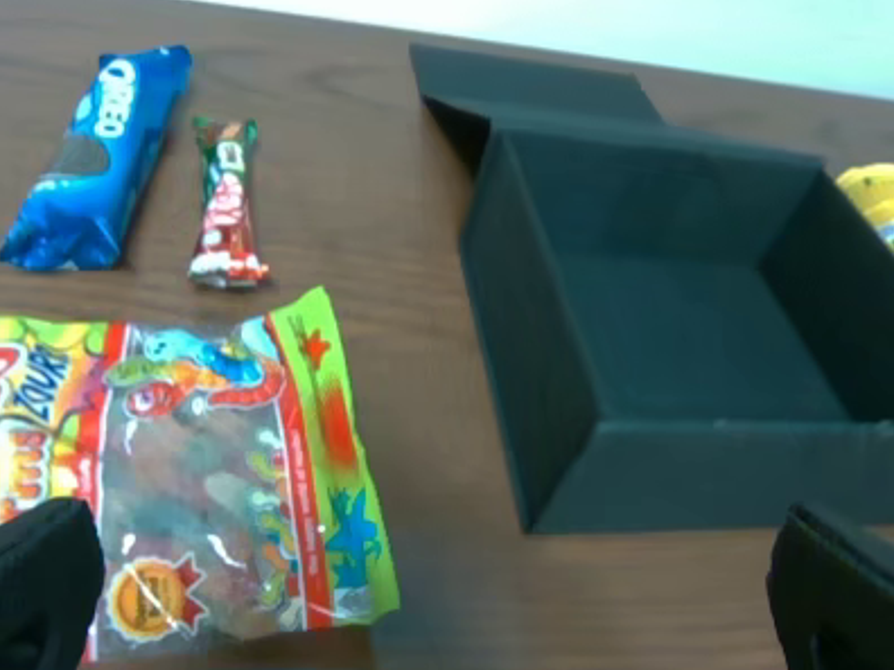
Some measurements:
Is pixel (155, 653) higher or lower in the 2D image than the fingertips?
lower
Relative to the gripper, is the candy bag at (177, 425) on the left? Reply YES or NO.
YES
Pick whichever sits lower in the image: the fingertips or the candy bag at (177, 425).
the fingertips
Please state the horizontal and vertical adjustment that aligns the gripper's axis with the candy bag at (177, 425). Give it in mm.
93 millimeters to the left, 95 millimeters down
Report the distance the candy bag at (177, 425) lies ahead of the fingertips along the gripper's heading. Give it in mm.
~148 millimeters
